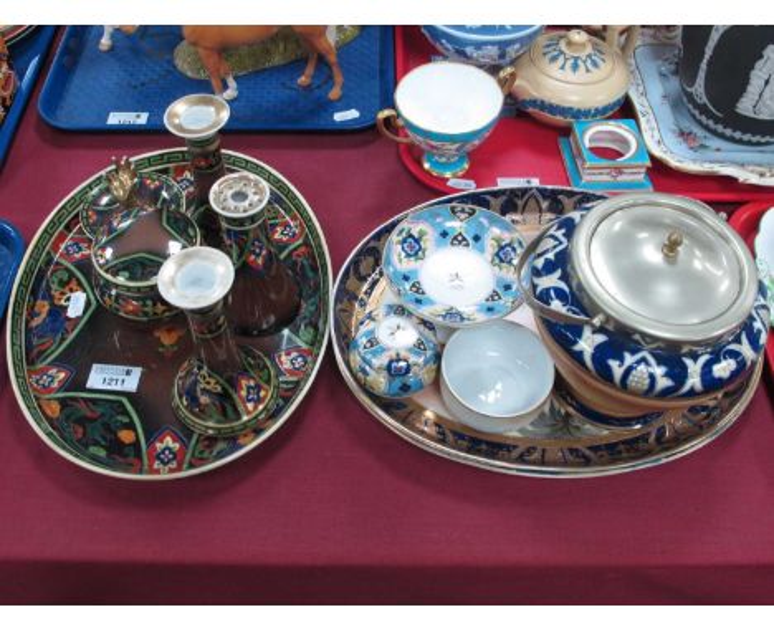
The distance between the lens and the white ceramic bowl located at x=496, y=376 is 0.814 m.
The turquoise and gold teacup located at x=445, y=113 is approximately 0.132 m in width.
The distance between the lens and the turquoise and gold teacup located at x=445, y=113 is 0.959 m.
To fit around the white ceramic bowl located at x=496, y=376, the fingers should spread 0.093 m.
